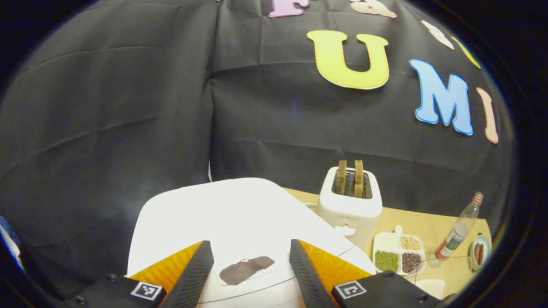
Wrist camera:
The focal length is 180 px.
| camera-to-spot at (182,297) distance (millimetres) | 54 |
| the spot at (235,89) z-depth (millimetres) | 650 |
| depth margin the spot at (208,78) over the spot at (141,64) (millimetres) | 261 |
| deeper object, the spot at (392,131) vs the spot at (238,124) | spot at (238,124) |
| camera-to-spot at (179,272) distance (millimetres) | 76 |
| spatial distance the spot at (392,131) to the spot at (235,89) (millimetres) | 586 |
